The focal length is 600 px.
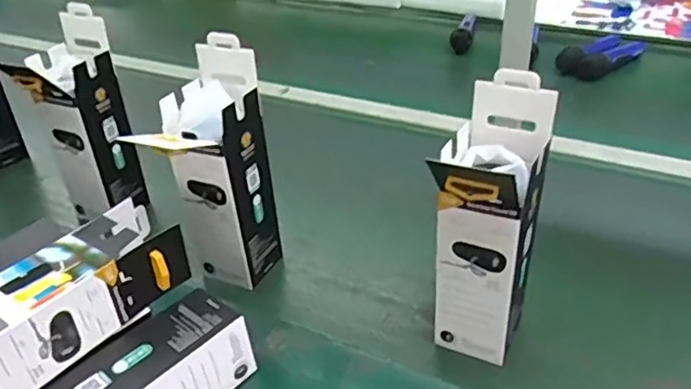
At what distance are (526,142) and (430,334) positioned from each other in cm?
23.2

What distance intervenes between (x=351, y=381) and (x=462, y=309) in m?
0.13

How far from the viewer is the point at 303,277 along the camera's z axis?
733mm

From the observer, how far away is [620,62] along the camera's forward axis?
117.9 centimetres

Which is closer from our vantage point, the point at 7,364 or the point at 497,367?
the point at 7,364

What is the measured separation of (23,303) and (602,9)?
4.854ft

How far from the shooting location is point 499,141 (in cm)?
56.4

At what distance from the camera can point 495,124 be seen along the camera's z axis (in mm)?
556

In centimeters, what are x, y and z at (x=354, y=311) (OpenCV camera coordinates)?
(1.0, 13.2, 67.5)

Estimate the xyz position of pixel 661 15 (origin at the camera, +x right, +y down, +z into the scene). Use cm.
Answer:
(79.2, -44.8, 148.8)

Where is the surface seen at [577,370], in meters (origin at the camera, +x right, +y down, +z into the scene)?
(0.246, 0.186, 0.626)

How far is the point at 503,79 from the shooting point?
0.53m

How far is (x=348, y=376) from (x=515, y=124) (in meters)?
0.29

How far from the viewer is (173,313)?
576 mm

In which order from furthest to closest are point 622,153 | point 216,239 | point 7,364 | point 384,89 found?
1. point 384,89
2. point 622,153
3. point 216,239
4. point 7,364

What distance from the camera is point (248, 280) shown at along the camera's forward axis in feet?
2.33

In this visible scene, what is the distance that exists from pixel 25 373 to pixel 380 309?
1.173 feet

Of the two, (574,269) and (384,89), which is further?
(384,89)

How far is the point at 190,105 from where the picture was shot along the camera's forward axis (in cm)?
67.7

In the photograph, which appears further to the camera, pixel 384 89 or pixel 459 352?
pixel 384 89

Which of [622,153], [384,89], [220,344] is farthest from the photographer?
[384,89]

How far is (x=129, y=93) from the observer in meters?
1.34

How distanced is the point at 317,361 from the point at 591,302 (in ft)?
1.18
